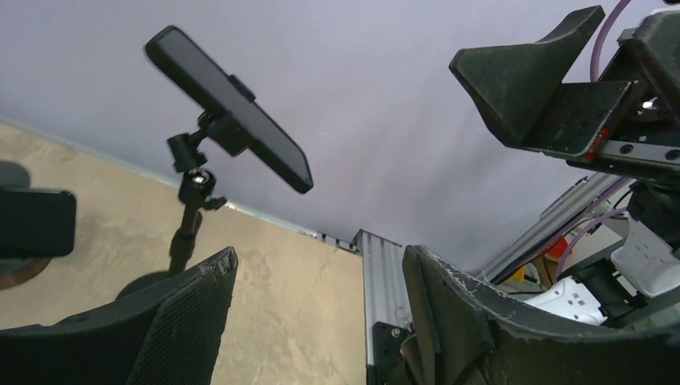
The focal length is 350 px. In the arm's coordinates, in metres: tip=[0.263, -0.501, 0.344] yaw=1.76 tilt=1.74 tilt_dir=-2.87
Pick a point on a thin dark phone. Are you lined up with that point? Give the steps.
Thin dark phone: pixel (180, 59)
Where the gripper would land if lowered straight down: below the picture
Offset right in the picture ≈ -0.107 m
Offset up in the picture ≈ 0.120 m
Picture right, in the arm's axes = (cos(yaw), sin(yaw)) = (cos(1.76), sin(1.76)) = (-0.188, 0.982)
Picture up, in the arm's axes = (-sin(yaw), cos(yaw)) = (-0.982, -0.188)
Move = offset right × picture right + offset up × picture up = -0.107 × (-0.188, 0.982) + 0.120 × (-0.982, -0.188) = (-0.098, -0.128) m
New position = tip + move = (0.263, -0.501) + (-0.098, -0.128) = (0.165, -0.629) m
Length of the move = √((-0.098)² + (-0.128)²) = 0.161 m
Lined up (within 0.02 m)? 0.161 ≥ 0.02, so no
